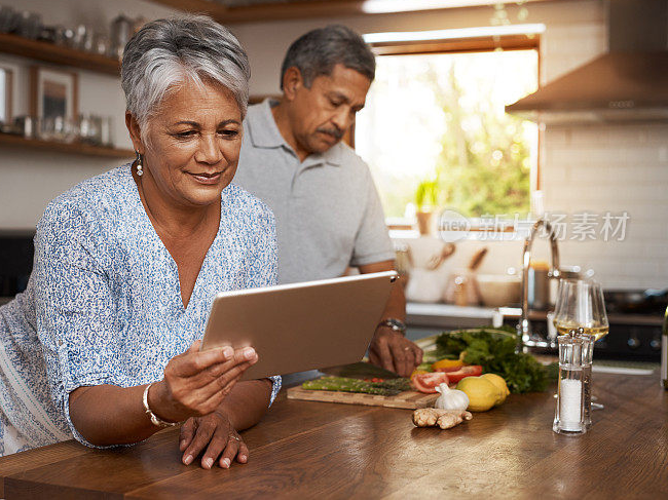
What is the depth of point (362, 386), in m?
2.064
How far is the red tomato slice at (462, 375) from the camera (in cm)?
211.1
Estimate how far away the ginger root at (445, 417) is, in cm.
176.2
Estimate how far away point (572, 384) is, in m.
1.737
